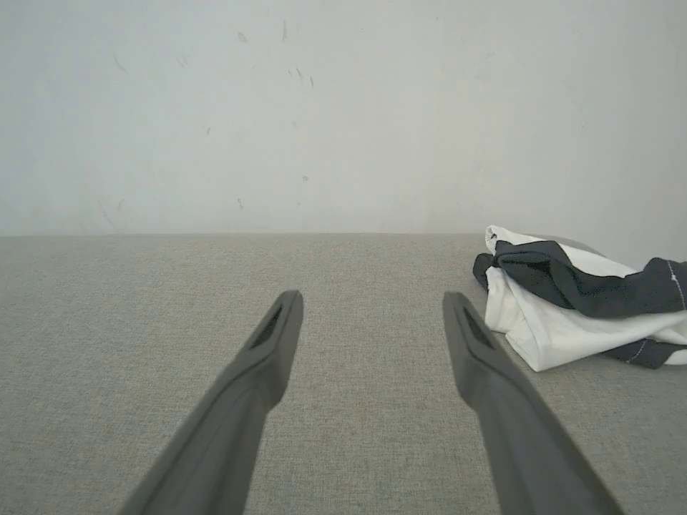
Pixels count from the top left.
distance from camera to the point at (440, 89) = 54.6cm.
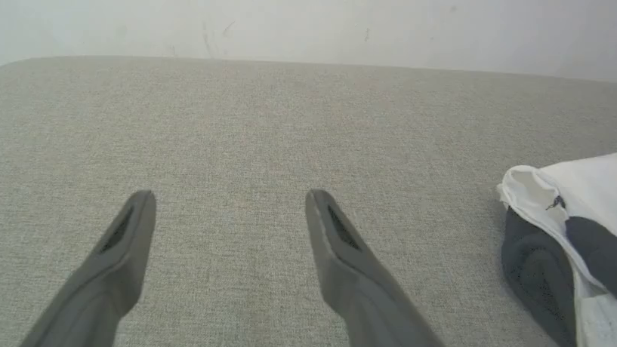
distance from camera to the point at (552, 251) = 20.4cm.
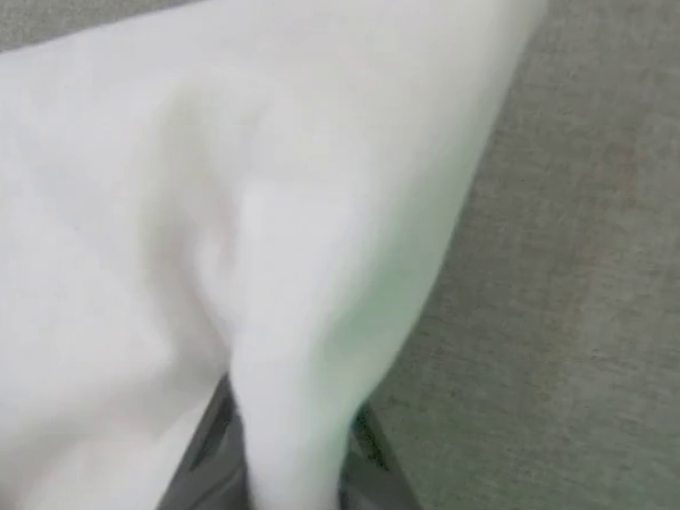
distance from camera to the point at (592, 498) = 11.8cm.
